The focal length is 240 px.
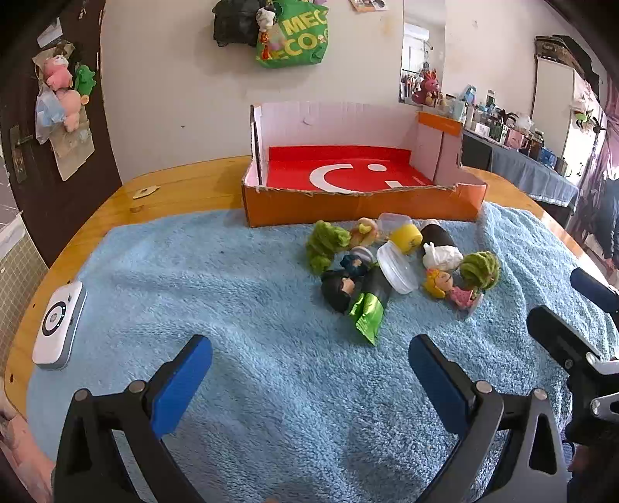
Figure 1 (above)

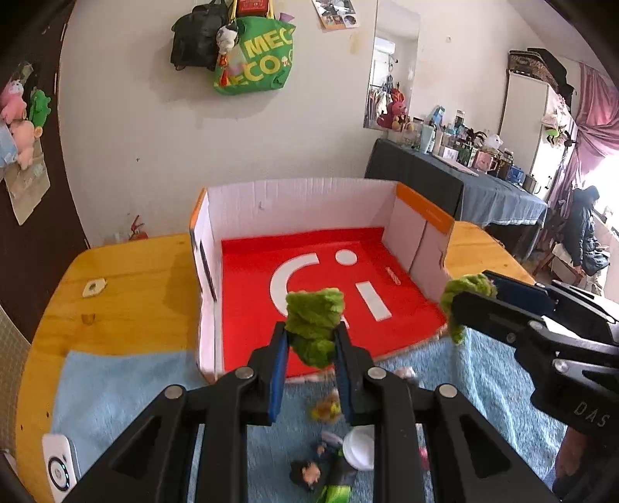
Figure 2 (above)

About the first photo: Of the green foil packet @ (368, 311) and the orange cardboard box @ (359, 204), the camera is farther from the orange cardboard box.
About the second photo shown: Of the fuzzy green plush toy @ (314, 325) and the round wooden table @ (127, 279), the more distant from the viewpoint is the round wooden table.
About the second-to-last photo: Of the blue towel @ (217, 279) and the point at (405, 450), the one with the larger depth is the blue towel @ (217, 279).
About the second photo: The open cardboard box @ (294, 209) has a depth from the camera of 323 mm.
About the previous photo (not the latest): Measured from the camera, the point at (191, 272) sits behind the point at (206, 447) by 93 mm.
